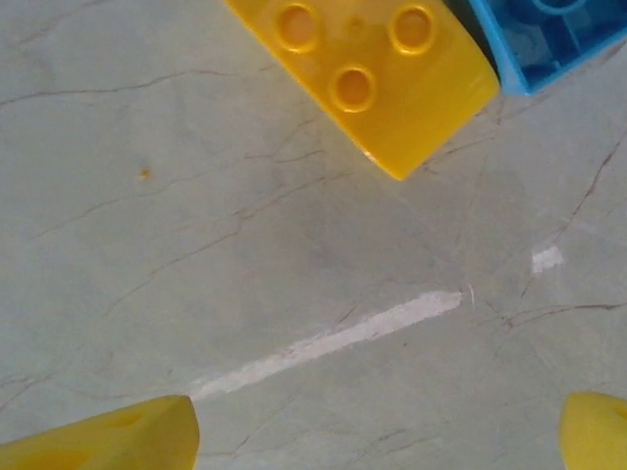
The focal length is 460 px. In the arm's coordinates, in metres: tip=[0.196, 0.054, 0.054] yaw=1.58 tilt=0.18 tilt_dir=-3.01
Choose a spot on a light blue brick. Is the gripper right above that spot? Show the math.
Light blue brick: at (563, 14)
Where the gripper would land: (379, 324)
Gap right in the image ≈ 0.036 m
Gap up in the image ≈ 0.077 m
Image right, in the arm's axes = (cos(yaw), sin(yaw)) = (cos(1.58), sin(1.58)) = (-0.009, 1.000)
Image up, in the arm's axes = (-sin(yaw), cos(yaw)) = (-1.000, -0.009)
Move = gap right · image right + gap up · image up = 0.036 · (-0.009, 1.000) + 0.077 · (-1.000, -0.009) = (-0.077, 0.035) m
New position = tip + move = (0.196, 0.054) + (-0.077, 0.035) = (0.119, 0.089) m
Distance to move = √((-0.077)² + 0.035²) = 0.085 m
Lined up (within 0.02 m)? 0.085 ≥ 0.02, so no
